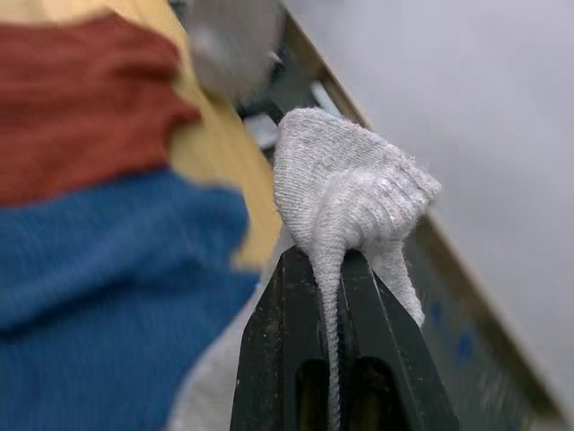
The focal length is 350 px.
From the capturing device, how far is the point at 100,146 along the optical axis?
0.26 meters

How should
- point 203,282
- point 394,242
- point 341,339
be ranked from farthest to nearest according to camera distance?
point 203,282 > point 394,242 > point 341,339

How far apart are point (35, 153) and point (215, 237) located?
13.5 cm

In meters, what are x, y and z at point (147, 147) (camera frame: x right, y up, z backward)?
(-0.107, 0.049, -0.269)

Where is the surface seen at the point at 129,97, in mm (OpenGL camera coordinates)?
(-130, 94, -287)

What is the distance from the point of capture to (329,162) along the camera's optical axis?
9.7 centimetres

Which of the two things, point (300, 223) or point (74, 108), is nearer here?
point (300, 223)

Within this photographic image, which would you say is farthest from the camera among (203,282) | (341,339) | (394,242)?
(203,282)

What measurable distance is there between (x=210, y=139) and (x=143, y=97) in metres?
0.06

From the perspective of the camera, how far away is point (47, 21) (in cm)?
32.7

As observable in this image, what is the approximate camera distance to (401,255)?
0.301ft

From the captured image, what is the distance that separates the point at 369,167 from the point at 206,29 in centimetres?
24.7

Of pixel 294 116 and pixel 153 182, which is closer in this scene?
pixel 294 116

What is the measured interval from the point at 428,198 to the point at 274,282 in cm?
4.9

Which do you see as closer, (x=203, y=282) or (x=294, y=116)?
(x=294, y=116)

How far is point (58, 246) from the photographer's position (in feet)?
0.66

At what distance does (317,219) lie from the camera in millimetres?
82

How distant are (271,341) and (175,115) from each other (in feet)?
0.88

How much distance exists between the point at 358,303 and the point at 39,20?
40.7cm

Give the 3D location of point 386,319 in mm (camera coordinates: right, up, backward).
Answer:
(18, -19, -64)

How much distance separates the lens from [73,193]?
23.0 centimetres

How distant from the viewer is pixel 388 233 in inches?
3.33

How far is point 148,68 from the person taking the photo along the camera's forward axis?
12.01 inches
